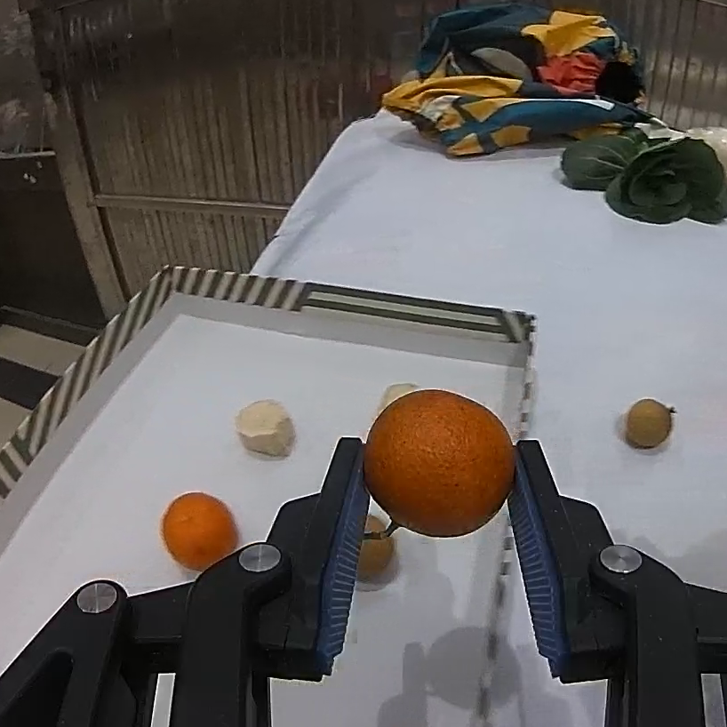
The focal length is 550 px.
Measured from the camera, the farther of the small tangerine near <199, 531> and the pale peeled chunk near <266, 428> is the pale peeled chunk.
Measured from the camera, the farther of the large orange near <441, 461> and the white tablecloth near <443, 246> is the white tablecloth.
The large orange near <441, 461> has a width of 3.0 centimeters.
